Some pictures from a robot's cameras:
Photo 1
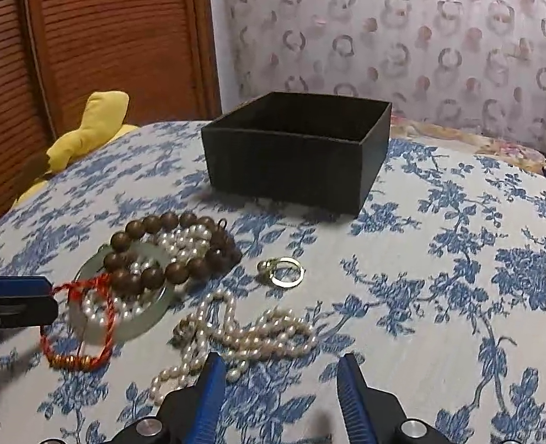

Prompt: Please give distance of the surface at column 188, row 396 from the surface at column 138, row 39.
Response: Roughly 123.6 centimeters.

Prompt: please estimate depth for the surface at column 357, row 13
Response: Roughly 174.1 centimeters.

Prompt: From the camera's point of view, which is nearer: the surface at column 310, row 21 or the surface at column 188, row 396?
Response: The surface at column 188, row 396.

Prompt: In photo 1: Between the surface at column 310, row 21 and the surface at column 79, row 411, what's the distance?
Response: Roughly 225.0 centimeters.

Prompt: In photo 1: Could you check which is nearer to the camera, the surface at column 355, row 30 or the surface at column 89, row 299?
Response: The surface at column 89, row 299.

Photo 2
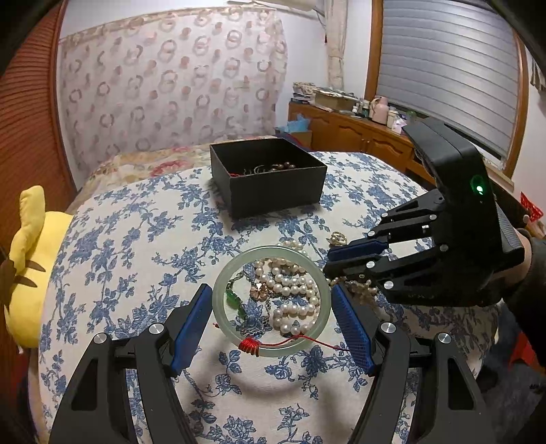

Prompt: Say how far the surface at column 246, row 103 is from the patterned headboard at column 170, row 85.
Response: Roughly 78.9 centimeters.

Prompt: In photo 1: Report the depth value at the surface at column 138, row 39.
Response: Roughly 100.3 centimeters.

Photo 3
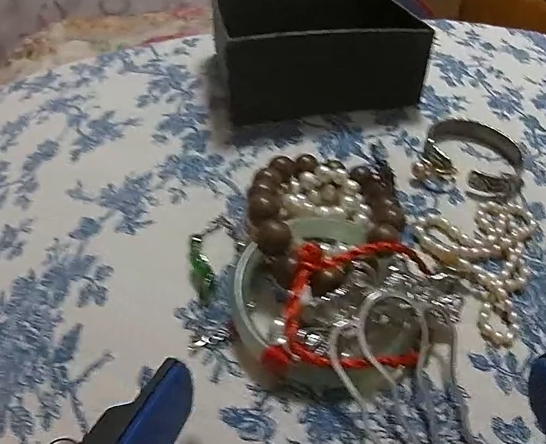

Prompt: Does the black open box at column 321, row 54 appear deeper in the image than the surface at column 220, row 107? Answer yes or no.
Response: No.

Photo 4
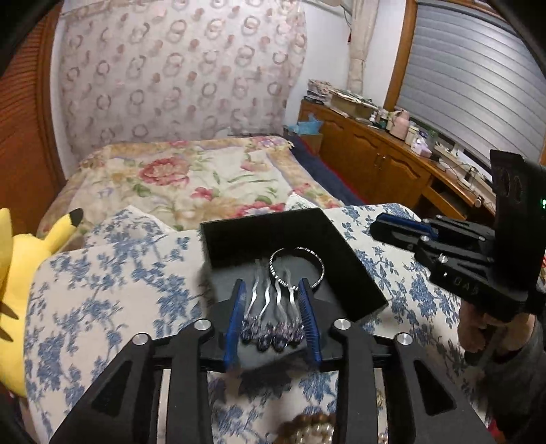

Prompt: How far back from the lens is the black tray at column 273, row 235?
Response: Roughly 21.9 centimeters.

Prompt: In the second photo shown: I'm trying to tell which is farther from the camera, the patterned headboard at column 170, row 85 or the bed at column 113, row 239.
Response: The patterned headboard.

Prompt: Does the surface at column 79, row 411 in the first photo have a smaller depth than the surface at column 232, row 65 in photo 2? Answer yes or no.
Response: Yes.

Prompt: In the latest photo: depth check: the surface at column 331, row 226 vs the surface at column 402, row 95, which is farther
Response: The surface at column 402, row 95.

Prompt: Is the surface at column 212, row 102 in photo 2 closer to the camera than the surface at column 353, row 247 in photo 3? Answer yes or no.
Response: No.

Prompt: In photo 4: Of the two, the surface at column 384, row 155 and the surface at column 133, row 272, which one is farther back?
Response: The surface at column 384, row 155.

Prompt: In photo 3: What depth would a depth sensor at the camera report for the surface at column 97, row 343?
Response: Roughly 15.6 centimeters.

